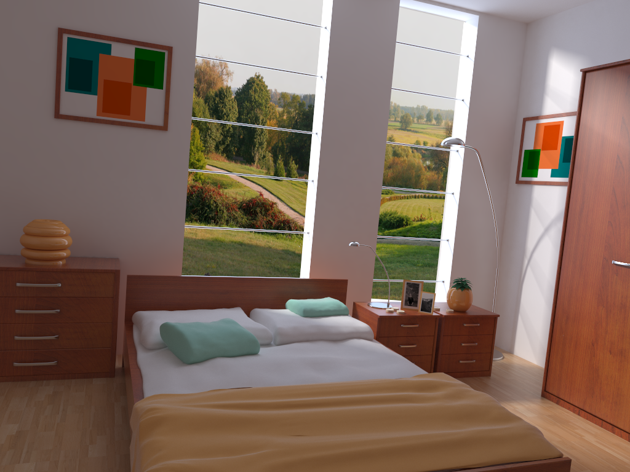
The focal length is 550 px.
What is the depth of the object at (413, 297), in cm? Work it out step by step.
Endpoints: (413, 280), (410, 309)
Actual span ≈ 19.0 cm
Span in the image = √((413 − 410)² + (309 − 280)²) = 29 px
Depth = focal length × actual span ÷ span in the image = 550 × 19.0 ÷ 29 = 360.3 cm
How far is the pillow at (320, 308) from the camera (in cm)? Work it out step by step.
Endpoints: (286, 309), (346, 305)
Actual span ≈ 37.1 cm
Span in the image = √((346 − 286)² + (309 − 305)²) = 60 px
Depth = focal length × actual span ÷ span in the image = 550 × 37.1 ÷ 60 = 340.1 cm
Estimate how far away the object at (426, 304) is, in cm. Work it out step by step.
Endpoints: (428, 292), (426, 313)
Actual span ≈ 13.2 cm
Span in the image = √((428 − 426)² + (313 − 292)²) = 21 px
Depth = focal length × actual span ÷ span in the image = 550 × 13.2 ÷ 21 = 345.7 cm
